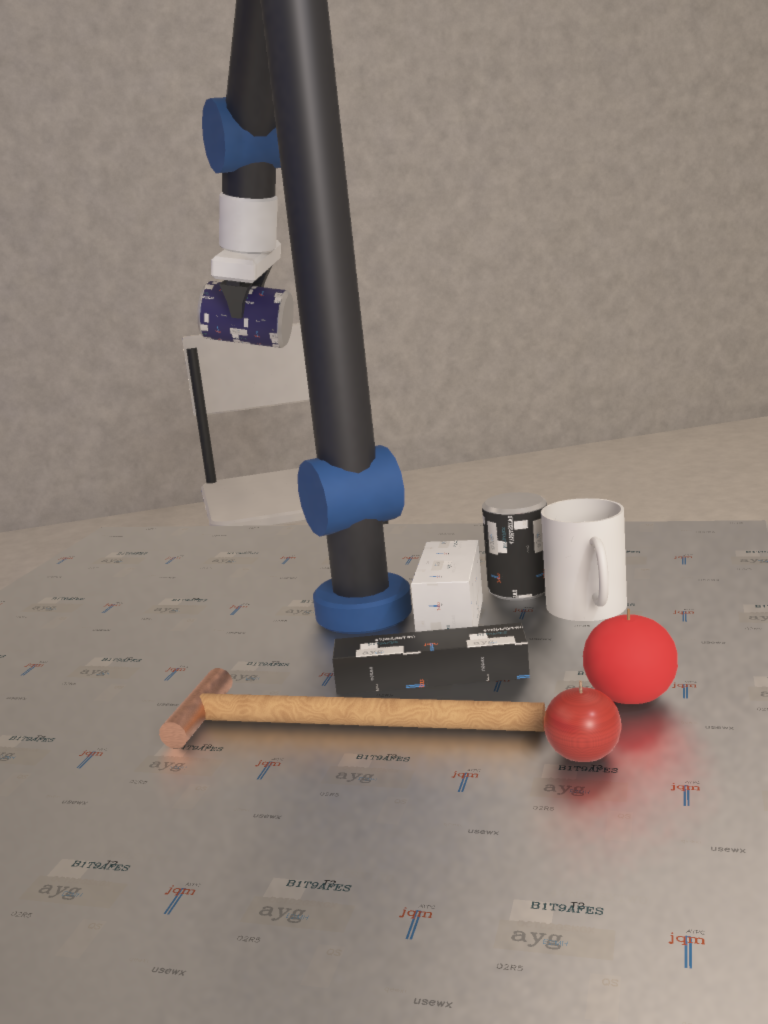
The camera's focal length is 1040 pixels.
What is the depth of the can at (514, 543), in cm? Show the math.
Physical size ≈ 12.5 cm
Endpoints: (514, 492), (514, 600)
Size in pixels = 600 - 492 = 108 px
Depth = focal length · physical size / size in pixels = 1040 · 12.5 / 108 = 120.4 cm
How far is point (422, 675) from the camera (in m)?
1.005
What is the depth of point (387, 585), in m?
1.176
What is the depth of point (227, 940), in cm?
68.5
